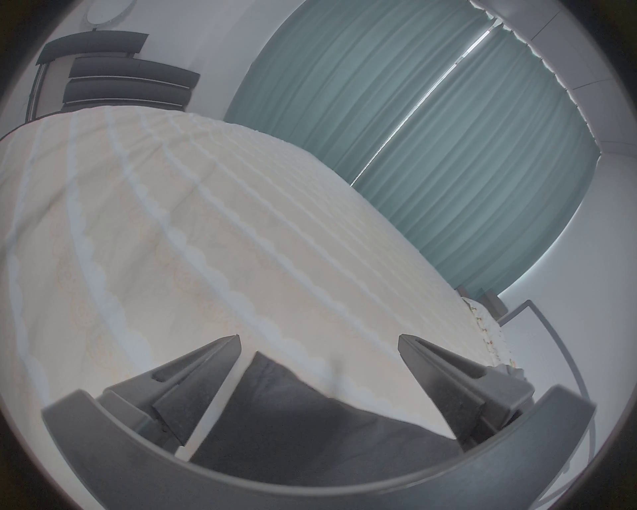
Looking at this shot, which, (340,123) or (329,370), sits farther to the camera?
(340,123)

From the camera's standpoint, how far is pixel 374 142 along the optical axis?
114.2 cm

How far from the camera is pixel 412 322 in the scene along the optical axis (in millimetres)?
286

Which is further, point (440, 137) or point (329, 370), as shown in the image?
point (440, 137)

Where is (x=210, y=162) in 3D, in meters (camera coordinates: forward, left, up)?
(0.239, 0.180, 0.155)

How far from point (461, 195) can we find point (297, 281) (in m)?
1.48

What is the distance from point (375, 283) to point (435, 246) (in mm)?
1295

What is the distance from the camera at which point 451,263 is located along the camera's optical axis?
1.24 meters

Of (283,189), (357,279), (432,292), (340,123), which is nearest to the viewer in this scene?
(357,279)

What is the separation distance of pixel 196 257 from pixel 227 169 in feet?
0.67

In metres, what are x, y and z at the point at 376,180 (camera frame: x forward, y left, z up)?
(1.253, -0.458, 0.585)

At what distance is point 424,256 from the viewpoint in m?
1.31

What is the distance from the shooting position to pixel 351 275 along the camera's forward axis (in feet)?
0.87

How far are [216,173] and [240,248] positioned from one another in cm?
15.6

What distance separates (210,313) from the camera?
0.353ft

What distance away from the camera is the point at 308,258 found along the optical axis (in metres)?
0.23

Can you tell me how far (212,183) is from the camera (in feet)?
0.68

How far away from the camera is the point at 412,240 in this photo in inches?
51.52

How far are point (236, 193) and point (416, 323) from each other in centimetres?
38.7

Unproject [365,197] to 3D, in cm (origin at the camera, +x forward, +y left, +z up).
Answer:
(133.5, -38.9, 46.4)

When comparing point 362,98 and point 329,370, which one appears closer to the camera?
point 329,370

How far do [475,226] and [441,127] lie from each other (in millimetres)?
807

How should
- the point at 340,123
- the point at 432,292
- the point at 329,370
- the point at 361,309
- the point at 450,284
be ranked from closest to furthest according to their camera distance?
the point at 329,370
the point at 361,309
the point at 432,292
the point at 340,123
the point at 450,284
